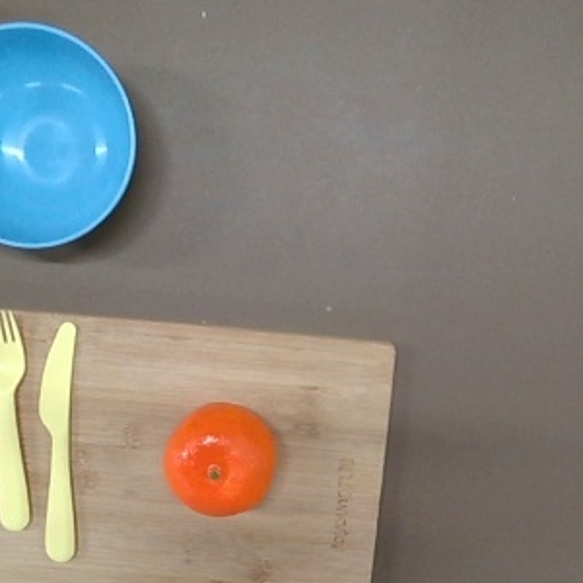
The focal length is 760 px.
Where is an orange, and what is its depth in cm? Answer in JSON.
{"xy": [220, 459], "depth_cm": 47.6}
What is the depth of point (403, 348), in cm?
53.5
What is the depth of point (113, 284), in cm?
53.0
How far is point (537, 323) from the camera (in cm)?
53.1
